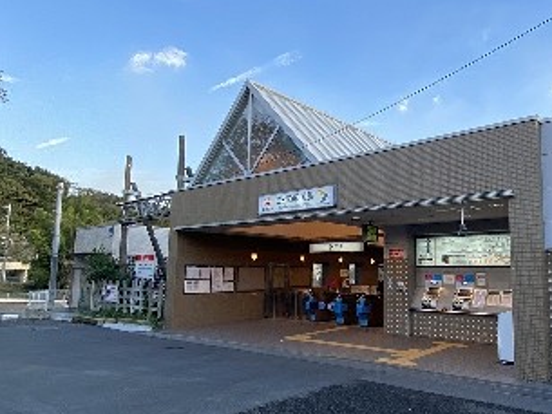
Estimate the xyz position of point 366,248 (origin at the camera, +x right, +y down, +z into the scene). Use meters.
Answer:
(3.52, 1.60, 18.06)

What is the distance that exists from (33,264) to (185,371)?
3514 centimetres

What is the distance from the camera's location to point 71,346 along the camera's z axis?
13.5m

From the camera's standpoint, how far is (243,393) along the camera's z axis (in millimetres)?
7755

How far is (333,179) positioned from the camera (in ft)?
39.3

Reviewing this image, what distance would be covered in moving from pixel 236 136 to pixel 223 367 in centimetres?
868

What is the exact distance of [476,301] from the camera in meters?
12.2

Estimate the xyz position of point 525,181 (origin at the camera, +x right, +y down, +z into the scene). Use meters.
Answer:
(4.60, -0.47, 8.27)

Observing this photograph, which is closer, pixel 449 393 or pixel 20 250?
pixel 449 393

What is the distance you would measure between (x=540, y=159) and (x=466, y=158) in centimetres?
148

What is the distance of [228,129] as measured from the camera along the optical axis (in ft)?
55.8

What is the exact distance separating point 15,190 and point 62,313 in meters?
6.89

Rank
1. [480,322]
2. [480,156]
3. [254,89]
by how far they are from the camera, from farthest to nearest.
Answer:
[254,89] → [480,322] → [480,156]

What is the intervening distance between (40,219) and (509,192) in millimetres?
39798

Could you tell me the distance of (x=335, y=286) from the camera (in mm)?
19627

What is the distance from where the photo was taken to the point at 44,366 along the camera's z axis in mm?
10641

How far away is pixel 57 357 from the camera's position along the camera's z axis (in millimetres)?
11768

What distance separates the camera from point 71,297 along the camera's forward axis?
30214mm

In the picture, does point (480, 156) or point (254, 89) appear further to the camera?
point (254, 89)

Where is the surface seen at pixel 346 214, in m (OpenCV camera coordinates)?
(1.84, 0.20, 12.08)

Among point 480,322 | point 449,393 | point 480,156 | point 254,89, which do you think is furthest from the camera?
point 254,89

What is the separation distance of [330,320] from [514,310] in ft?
34.0

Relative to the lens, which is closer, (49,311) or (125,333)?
(125,333)
